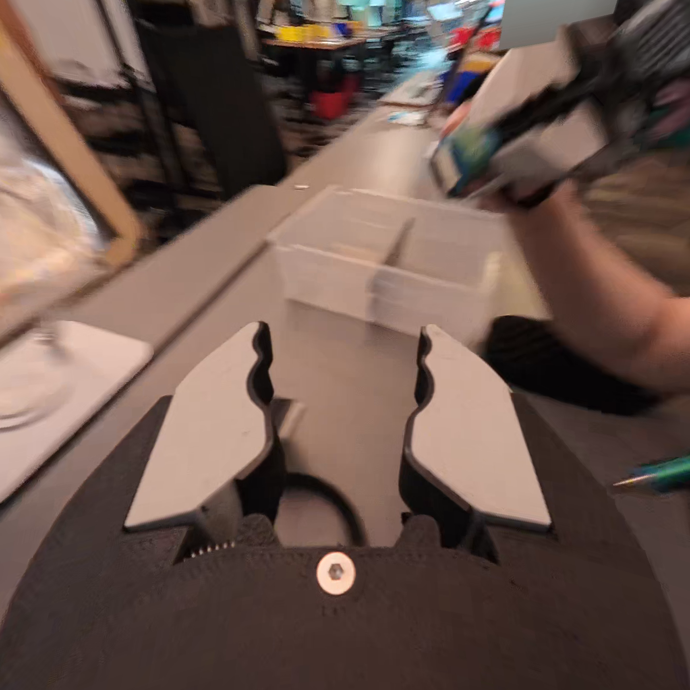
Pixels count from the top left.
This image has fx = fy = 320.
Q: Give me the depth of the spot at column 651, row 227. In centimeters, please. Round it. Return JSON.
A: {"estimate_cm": 231}
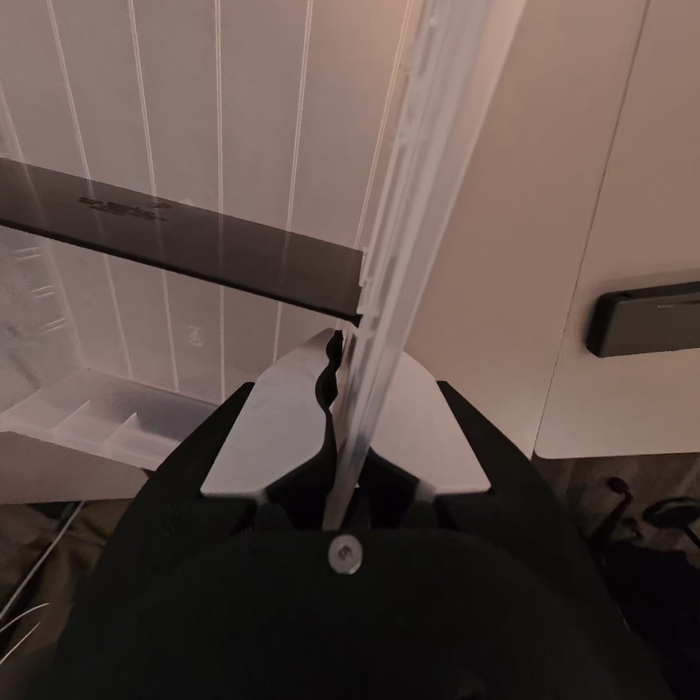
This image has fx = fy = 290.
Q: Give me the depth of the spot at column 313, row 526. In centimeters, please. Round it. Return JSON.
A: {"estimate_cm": 11}
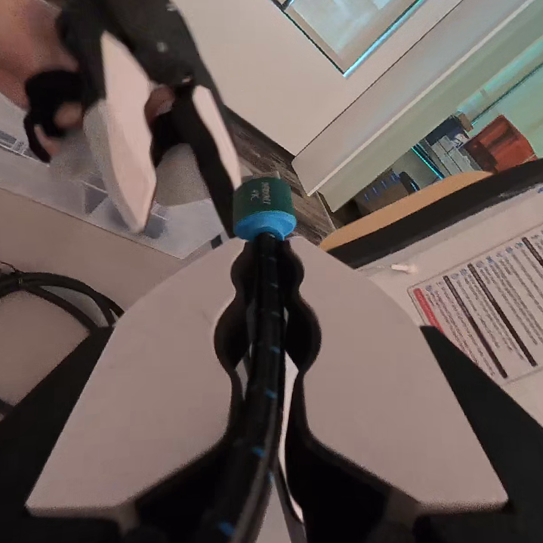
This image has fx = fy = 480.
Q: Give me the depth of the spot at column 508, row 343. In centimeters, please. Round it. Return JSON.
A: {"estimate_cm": 44}
